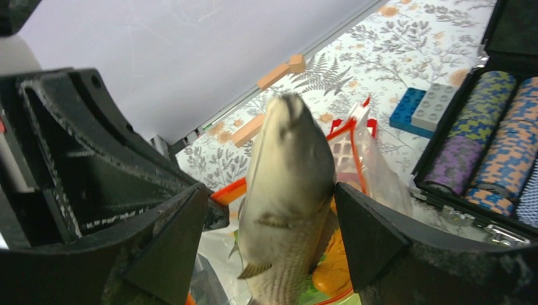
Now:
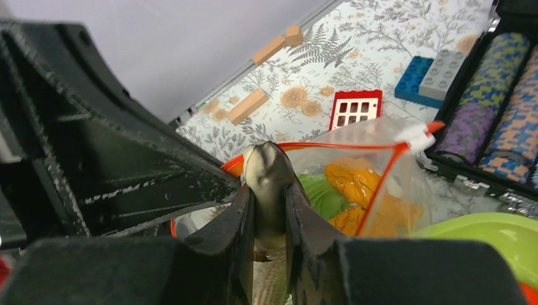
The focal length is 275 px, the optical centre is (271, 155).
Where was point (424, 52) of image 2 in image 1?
[418, 83]
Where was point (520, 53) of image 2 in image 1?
[506, 89]
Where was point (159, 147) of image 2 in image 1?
[154, 179]
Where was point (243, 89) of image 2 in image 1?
[247, 113]
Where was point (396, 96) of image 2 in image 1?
[390, 125]
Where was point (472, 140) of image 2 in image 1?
[459, 172]
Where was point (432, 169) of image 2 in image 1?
[421, 198]
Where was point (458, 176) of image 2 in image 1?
[445, 207]
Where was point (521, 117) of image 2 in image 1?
[506, 151]
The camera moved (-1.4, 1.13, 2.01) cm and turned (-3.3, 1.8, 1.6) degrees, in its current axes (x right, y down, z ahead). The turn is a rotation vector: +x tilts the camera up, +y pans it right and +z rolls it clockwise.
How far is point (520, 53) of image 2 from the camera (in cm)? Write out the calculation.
Match in image 1: (506, 89)
Lens distortion: small
Corrected for the turn = (506, 89) rotated by (3.3, -1.8, -1.6) degrees = (493, 68)
Parallax in x = 493 - 520 = -27 px
Pixels from centre = 493 - 271 = 222 px
Depth = (focal length * move right - pixels from centre * move ahead) / parallax = (275 * (-1.4) - 222 * 2.01) / (-27) = (-385 - 446.22) / (-27) = -831.22 / (-27) = 30.8 cm
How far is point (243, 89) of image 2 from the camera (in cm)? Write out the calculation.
Match in image 1: (247, 113)
Lens distortion: small
Corrected for the turn = (247, 113) rotated by (3.3, -1.8, -1.6) degrees = (237, 97)
Parallax in y = 97 - 89 = 8 px, too small to triangulate
Depth by eye: about 51.1 cm
